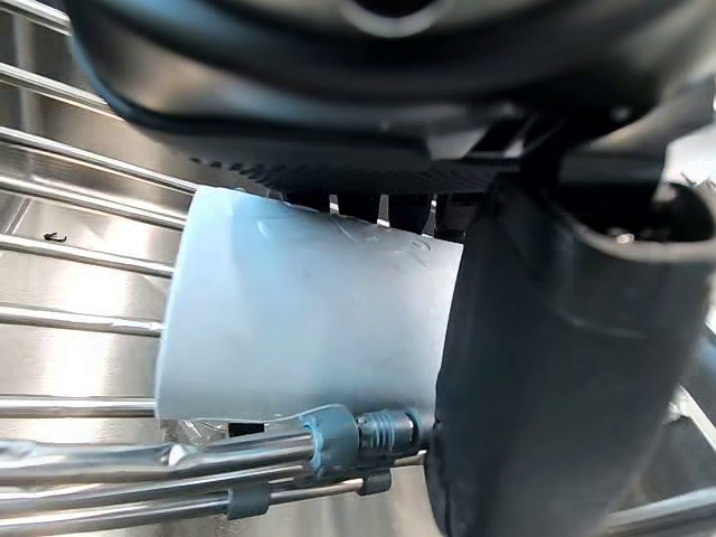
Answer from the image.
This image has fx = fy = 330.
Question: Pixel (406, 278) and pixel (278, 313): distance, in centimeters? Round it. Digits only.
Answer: 3

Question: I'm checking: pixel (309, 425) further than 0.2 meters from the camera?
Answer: no

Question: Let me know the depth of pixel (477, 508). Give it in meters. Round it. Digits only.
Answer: 0.06

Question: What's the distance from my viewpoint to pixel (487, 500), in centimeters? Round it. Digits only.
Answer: 6

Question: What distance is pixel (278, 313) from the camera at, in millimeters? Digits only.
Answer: 79

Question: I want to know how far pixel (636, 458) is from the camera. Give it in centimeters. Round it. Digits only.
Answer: 5

